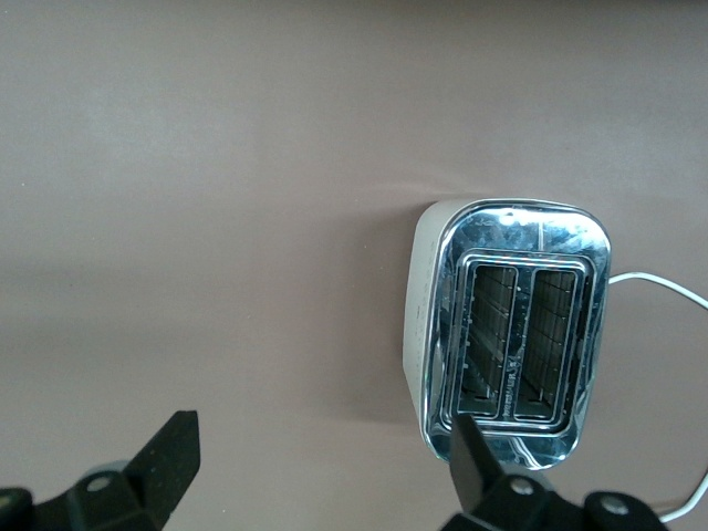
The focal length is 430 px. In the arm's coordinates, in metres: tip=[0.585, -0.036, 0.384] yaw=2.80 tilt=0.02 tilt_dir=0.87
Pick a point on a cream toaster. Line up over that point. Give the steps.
Cream toaster: at (502, 332)
Spot straight below the gripper: (347, 274)
Offset right in the picture ≈ 0.142 m
Offset up in the picture ≈ -0.029 m
Picture right, in the arm's axes = (cos(yaw), sin(yaw)) = (cos(2.80), sin(2.80)) = (-0.942, 0.335)
Picture up, in the arm's axes = (-sin(yaw), cos(yaw)) = (-0.335, -0.942)
Move = offset right × picture right + offset up × picture up = 0.142 × (-0.942, 0.335) + (-0.029) × (-0.335, -0.942) = (-0.124, 0.075) m
Goal = tip + move = (0.585, -0.036) + (-0.124, 0.075) = (0.461, 0.039) m
Length of the move = √((-0.124)² + 0.075²) = 0.145 m
Lined up to begin with (within 0.02 m)? 0.145 ≥ 0.02, so no
